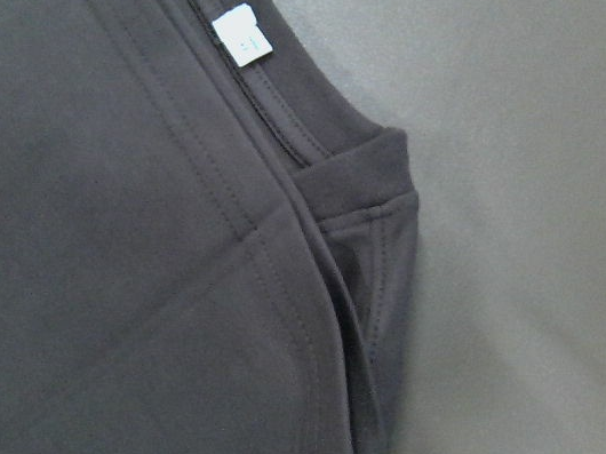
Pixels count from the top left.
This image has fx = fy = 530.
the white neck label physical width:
1.2 centimeters
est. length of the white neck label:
1.9 centimeters
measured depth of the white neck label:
17.2 centimeters
